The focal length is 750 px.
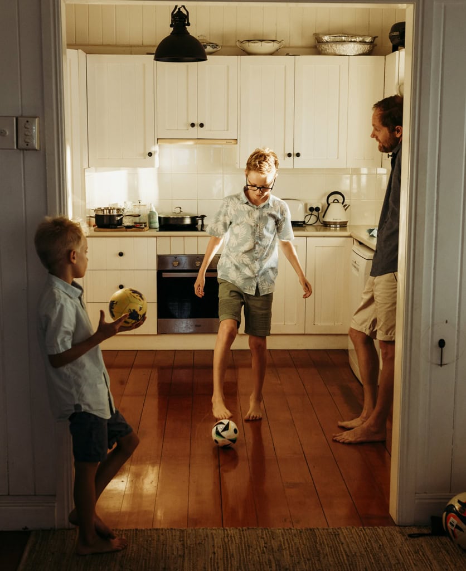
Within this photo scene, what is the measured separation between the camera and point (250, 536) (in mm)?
2902

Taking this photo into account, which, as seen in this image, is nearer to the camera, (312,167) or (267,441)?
(267,441)

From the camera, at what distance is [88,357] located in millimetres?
2586

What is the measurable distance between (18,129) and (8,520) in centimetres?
152

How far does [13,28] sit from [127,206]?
3.29m

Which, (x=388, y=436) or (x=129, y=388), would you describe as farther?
(x=129, y=388)

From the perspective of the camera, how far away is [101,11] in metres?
5.79

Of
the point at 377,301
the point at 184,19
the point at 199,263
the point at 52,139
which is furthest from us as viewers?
the point at 199,263

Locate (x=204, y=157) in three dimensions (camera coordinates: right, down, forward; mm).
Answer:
(-232, -1035, 6035)

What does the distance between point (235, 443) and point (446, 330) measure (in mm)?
1392

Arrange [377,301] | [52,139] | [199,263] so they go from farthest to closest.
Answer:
[199,263], [377,301], [52,139]

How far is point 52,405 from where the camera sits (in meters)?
2.67

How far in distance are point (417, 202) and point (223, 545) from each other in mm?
1502

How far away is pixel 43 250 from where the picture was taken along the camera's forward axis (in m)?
2.57

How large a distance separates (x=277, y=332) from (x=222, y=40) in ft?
7.56

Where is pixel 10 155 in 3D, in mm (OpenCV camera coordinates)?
(-828, -482, 2775)

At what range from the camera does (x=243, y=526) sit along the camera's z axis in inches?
118

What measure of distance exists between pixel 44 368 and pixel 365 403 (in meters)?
1.89

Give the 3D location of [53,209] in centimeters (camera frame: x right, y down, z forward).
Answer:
(-67, -28, 279)

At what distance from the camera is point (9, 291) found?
2838mm

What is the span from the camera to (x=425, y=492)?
3018 mm

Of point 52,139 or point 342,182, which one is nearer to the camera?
point 52,139

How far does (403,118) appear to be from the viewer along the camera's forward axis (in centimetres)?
288
